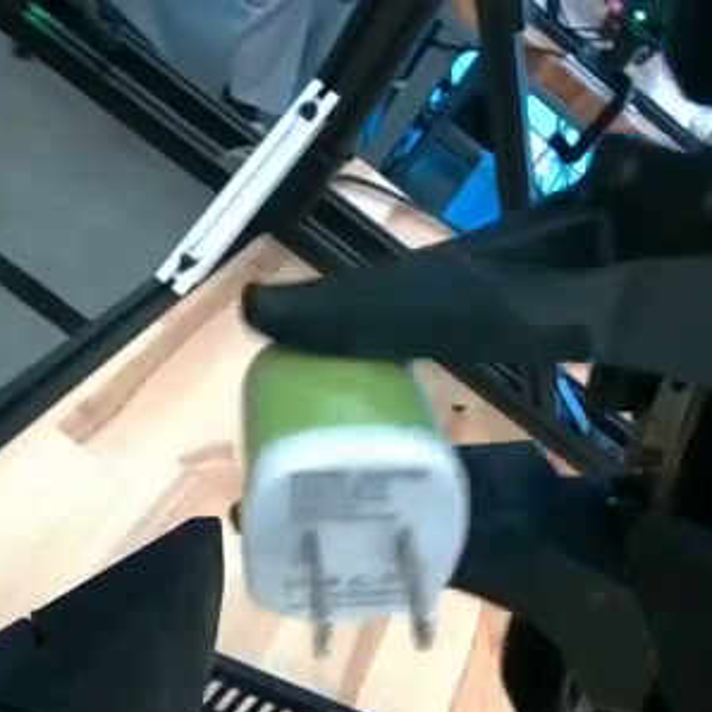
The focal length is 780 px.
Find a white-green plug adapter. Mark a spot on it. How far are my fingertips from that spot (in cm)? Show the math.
Where the fingertips would meet: at (447, 557), depth ≈ 10.9 cm
White-green plug adapter: at (357, 498), depth ≈ 10.0 cm
Ahead = object depth - fingertip depth = 10.0 - 10.9 = -0.9 cm
Right of the fingertips ≈ -1.2 cm
Down from the fingertips ≈ -0.9 cm
Distance = sqrt(ahead^2 + right^2 + down^2) = sqrt((-0.9)^2 + (-1.2)^2 + (-0.9)^2) = 1.7 cm
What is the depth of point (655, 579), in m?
0.100
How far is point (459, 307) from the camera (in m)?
0.114
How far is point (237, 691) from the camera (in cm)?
26.4
